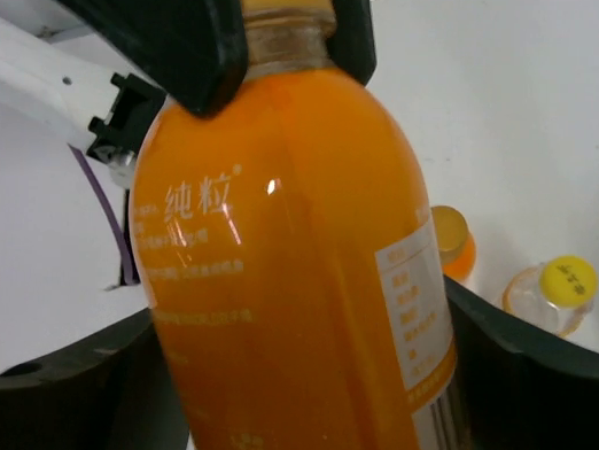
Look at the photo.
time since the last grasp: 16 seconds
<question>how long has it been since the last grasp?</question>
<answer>it's been 16 seconds since the last grasp.</answer>
<question>How far back from the lens is pixel (398,240)? Roughly is fine.</question>
<answer>I'd say 7 cm.</answer>
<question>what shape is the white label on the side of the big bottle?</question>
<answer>it's roughly rectangular.</answer>
<question>Tell me the distance between the camera and pixel (238,405). Roughly is fine.</question>
<answer>It's 7 cm away.</answer>
<question>Camera-to-orange bottle located at (295,281) range? Roughly is fine.</question>
<answer>About 7 cm from the camera.</answer>
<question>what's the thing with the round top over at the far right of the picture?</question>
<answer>it's a clear bottle with a yellow cap.</answer>
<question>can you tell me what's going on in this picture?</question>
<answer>a dark gripper is holding an orange bottle up close to the camera, with a couple of other bottles and a pale surface behind it.</answer>
